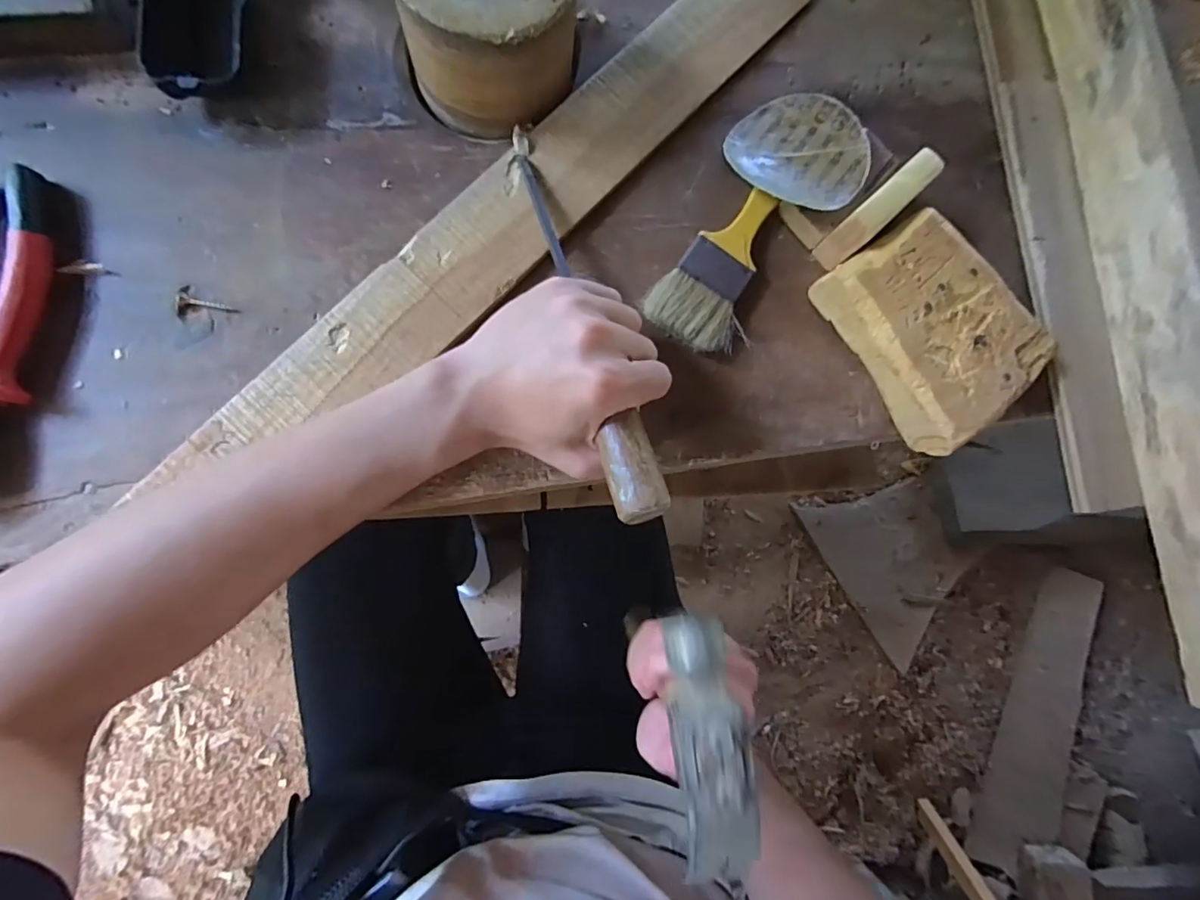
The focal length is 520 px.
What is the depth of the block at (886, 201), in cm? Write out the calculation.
Edges: (820, 264), (938, 155)
Real span ≈ 10.5 cm
Span in the image = √((938 - 820)² + (264 - 155)²) = 161 px
Depth = focal length · real span / span in the image = 520 · 10.5 / 161 = 33.9 cm
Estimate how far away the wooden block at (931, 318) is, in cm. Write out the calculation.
Edges: (877, 241), (999, 418)
Real span ≈ 14.0 cm
Span in the image = √((999 - 877)² + (418 - 241)²) = 215 px
Depth = focal length · real span / span in the image = 520 · 14.0 / 215 = 33.9 cm
